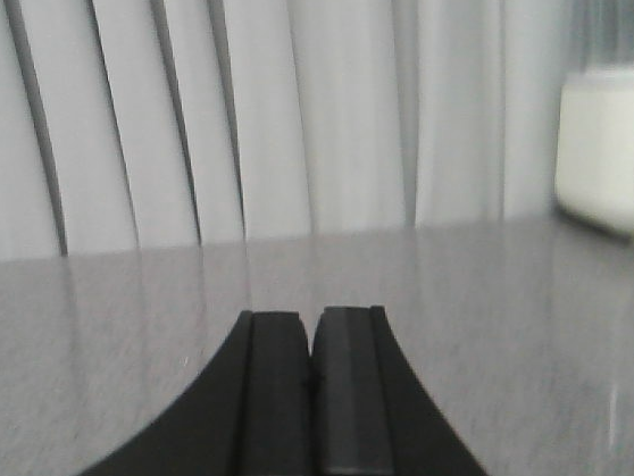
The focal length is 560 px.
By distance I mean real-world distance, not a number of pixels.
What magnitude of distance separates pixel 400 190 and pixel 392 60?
0.566 feet

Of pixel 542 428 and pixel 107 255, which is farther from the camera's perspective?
pixel 107 255

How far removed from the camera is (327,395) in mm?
88

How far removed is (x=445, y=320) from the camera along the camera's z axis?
1.617 feet

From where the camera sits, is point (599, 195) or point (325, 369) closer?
point (325, 369)

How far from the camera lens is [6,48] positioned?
68.7cm

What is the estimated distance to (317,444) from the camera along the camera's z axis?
0.261 feet

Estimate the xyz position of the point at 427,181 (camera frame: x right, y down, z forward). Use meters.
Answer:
(0.150, -0.077, 0.760)

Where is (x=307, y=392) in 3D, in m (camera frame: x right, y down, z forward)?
(-0.002, 0.024, 0.090)

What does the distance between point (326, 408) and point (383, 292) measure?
0.484 m

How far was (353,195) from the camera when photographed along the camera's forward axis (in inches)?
30.28

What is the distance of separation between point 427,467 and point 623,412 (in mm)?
343

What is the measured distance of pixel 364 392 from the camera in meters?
0.088

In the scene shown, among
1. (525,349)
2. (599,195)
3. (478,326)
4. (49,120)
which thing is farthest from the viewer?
(49,120)

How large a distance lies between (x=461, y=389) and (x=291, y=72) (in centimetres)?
47.2

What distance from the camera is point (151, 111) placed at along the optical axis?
70.5cm

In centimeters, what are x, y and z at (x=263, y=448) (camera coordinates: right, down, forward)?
(-0.7, 2.9, 7.9)

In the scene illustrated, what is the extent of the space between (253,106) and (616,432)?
0.533 meters

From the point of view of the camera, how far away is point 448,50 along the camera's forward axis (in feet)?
2.342

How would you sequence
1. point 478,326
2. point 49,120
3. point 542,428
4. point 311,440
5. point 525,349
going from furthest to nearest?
1. point 49,120
2. point 478,326
3. point 525,349
4. point 542,428
5. point 311,440

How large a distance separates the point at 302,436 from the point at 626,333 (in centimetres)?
44.8

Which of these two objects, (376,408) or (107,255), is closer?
(376,408)

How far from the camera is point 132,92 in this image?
0.696 metres
